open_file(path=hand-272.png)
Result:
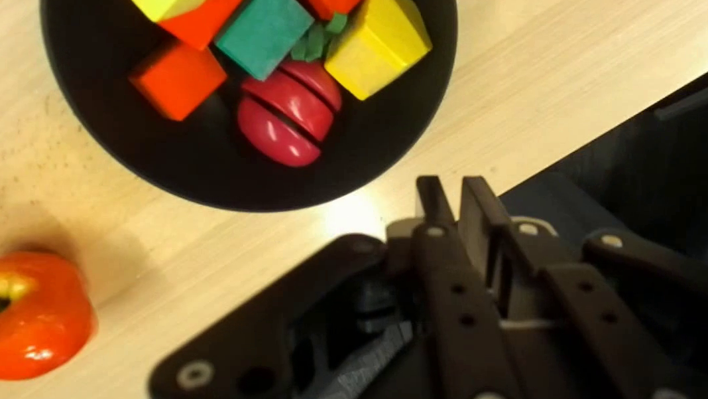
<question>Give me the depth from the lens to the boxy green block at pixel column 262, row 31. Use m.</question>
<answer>I'd estimate 0.216 m.</answer>
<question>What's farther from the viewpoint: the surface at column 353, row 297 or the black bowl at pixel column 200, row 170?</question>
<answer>The black bowl at pixel column 200, row 170 is more distant.</answer>
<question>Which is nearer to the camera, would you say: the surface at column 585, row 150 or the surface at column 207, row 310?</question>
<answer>The surface at column 207, row 310 is nearer.</answer>
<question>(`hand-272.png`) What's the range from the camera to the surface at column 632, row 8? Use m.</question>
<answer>The depth is 0.301 m.</answer>
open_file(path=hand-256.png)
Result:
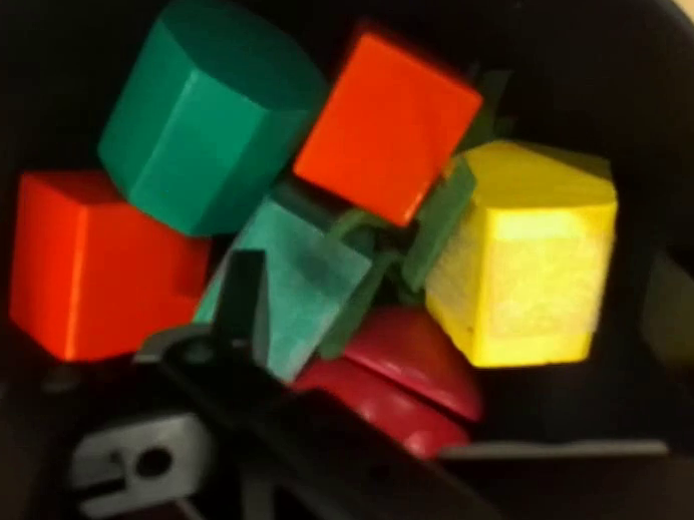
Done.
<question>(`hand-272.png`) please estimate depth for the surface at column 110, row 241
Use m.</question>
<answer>Looks like 0.341 m.</answer>
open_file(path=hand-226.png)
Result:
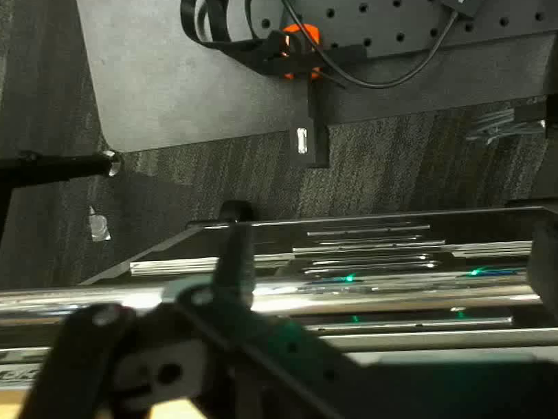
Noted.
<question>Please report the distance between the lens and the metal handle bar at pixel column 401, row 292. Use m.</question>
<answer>I'd estimate 0.300 m.</answer>
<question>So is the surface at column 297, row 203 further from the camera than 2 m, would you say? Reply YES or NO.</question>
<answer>NO</answer>
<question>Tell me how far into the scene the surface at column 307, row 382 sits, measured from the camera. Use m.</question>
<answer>Approximately 0.080 m.</answer>
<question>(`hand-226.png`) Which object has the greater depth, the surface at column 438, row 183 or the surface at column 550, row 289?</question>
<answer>The surface at column 438, row 183 is deeper.</answer>
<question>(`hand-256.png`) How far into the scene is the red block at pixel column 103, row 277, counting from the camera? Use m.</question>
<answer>Estimated at 0.159 m.</answer>
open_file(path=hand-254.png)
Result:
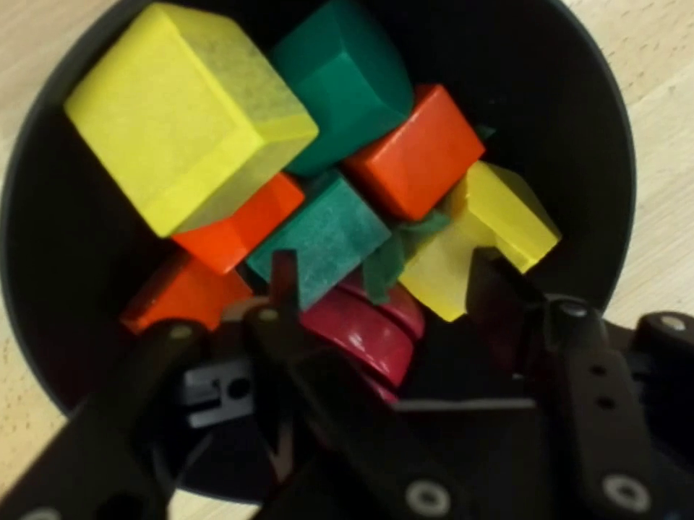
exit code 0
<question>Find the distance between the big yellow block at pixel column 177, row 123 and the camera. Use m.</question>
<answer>Somewhere near 0.114 m.</answer>
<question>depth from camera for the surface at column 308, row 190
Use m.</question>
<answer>Roughly 0.162 m.</answer>
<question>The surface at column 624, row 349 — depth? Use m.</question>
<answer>Depth: 0.124 m.</answer>
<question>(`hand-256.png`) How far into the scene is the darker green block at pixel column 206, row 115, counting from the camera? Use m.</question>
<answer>Somewhere near 0.145 m.</answer>
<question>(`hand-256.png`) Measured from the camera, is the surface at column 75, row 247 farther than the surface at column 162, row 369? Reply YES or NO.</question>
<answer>YES</answer>
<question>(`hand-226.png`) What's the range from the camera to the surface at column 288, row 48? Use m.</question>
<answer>It's 0.402 m away.</answer>
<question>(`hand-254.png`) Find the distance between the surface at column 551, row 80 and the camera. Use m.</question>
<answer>About 0.152 m from the camera.</answer>
